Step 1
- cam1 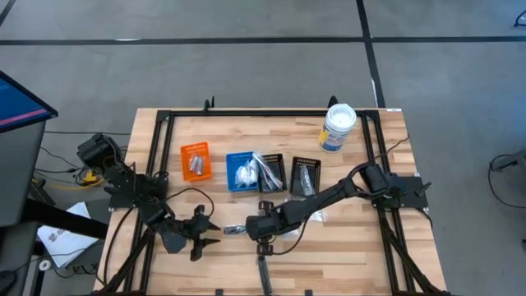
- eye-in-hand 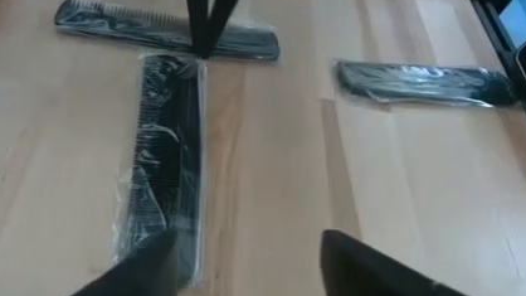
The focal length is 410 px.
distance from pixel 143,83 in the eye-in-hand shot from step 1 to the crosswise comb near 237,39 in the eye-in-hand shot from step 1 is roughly 6.9 centimeters
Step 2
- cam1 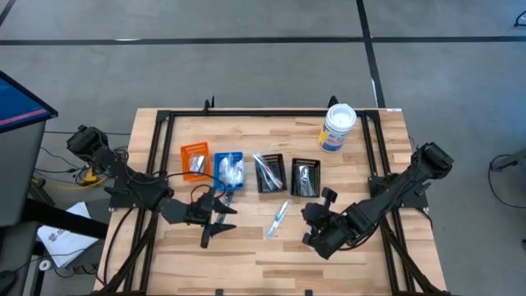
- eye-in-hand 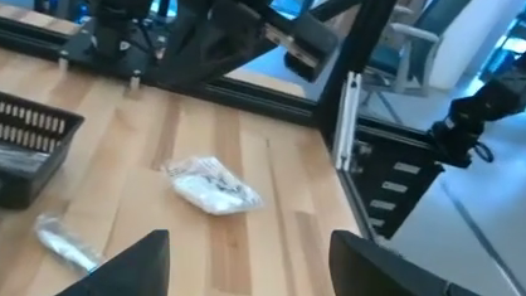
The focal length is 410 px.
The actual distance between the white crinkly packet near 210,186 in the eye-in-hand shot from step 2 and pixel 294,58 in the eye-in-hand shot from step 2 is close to 18.1 centimeters.
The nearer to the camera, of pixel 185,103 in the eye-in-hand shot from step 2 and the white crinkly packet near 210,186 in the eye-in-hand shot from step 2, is the white crinkly packet near 210,186 in the eye-in-hand shot from step 2.
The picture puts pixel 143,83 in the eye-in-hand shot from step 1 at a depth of 20.8 centimeters.
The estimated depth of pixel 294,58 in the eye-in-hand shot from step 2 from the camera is 32.4 centimeters.
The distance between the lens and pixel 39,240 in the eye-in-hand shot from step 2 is 32.1 centimeters.
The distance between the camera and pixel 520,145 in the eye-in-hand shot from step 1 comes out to 26.1 centimeters.
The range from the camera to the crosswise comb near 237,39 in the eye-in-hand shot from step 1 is 25.0 centimeters.
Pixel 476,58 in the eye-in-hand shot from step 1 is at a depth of 31.1 centimeters.
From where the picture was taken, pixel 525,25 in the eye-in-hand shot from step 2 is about 411.9 centimeters away.
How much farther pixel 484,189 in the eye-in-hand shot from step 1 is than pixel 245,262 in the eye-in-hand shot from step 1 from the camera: 6.6 centimeters.
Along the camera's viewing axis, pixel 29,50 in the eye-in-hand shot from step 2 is 59.0 centimeters out.
